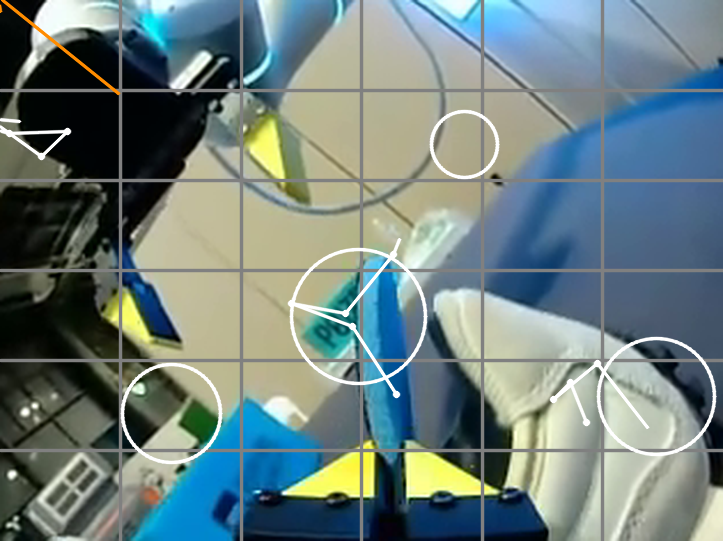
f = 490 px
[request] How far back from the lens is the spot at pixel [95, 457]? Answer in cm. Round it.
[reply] 269 cm
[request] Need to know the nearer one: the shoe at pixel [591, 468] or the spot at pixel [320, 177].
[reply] the shoe at pixel [591, 468]
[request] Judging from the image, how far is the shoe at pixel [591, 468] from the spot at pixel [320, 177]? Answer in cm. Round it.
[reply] 202 cm
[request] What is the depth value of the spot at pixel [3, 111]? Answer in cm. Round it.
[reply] 361 cm
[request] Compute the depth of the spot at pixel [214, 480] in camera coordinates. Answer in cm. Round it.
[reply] 45 cm
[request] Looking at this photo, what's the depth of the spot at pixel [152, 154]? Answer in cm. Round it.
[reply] 25 cm
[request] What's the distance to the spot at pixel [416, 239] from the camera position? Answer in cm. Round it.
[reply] 186 cm
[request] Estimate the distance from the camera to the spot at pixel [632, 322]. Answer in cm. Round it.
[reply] 25 cm
